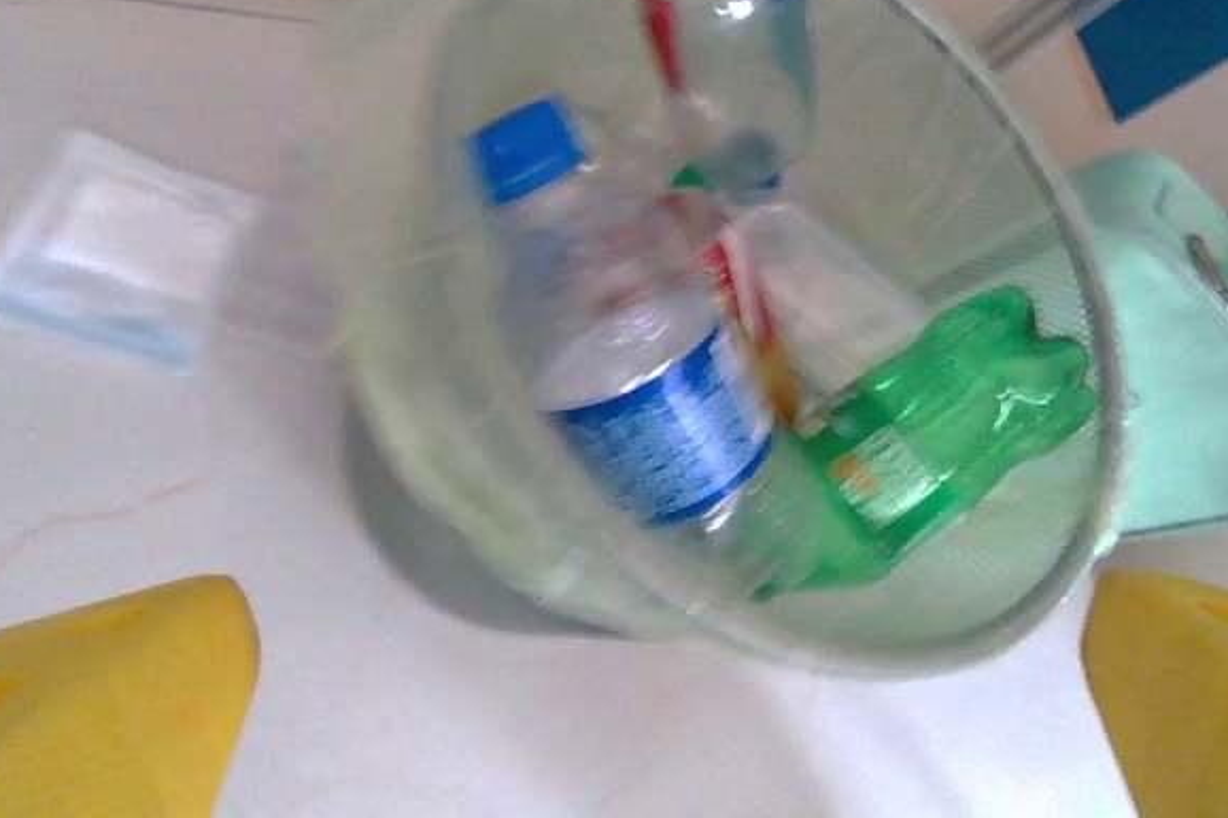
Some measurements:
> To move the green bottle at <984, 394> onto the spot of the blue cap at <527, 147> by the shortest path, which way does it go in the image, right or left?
left
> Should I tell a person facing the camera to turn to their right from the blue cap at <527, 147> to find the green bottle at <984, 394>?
no
